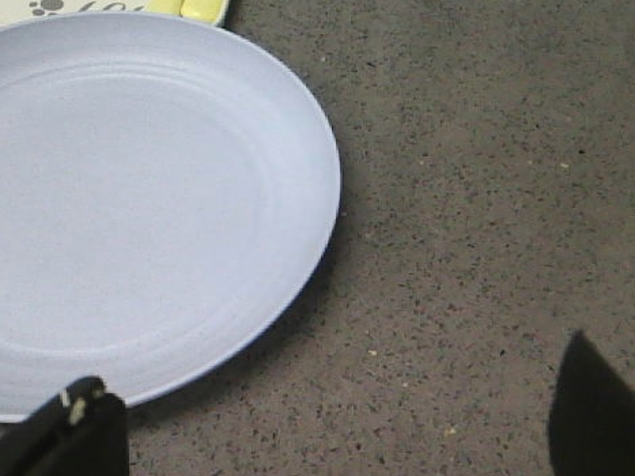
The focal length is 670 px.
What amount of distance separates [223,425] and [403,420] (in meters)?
0.070

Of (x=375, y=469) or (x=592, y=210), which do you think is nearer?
(x=375, y=469)

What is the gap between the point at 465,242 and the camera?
31.4 cm

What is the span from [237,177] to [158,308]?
0.079 metres

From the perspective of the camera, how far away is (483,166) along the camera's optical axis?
1.121 ft

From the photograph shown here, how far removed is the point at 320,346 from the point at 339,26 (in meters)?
0.213

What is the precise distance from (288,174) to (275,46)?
0.109 metres

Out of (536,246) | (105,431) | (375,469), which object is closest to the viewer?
(105,431)

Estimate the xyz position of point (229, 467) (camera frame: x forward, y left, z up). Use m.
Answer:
(0.251, 0.033, -0.085)

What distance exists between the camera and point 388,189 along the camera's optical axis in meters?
0.332

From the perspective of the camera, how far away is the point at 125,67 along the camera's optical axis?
36.2 centimetres

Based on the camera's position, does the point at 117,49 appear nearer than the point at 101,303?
No

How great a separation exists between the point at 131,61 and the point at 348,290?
17.7cm

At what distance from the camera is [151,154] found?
339 millimetres

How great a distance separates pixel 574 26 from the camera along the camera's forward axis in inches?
16.16

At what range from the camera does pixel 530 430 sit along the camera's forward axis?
0.262 metres

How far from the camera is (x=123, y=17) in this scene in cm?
35.7

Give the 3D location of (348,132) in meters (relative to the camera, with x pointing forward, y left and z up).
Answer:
(0.354, -0.017, 0.056)

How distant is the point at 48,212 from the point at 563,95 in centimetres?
27.8

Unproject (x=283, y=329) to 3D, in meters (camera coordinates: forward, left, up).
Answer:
(0.286, 0.014, -0.039)

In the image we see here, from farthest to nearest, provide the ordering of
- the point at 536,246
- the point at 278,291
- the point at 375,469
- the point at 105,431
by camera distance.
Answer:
the point at 536,246 > the point at 278,291 > the point at 375,469 > the point at 105,431

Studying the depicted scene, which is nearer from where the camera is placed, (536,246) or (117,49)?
(536,246)

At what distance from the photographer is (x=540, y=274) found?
304 millimetres
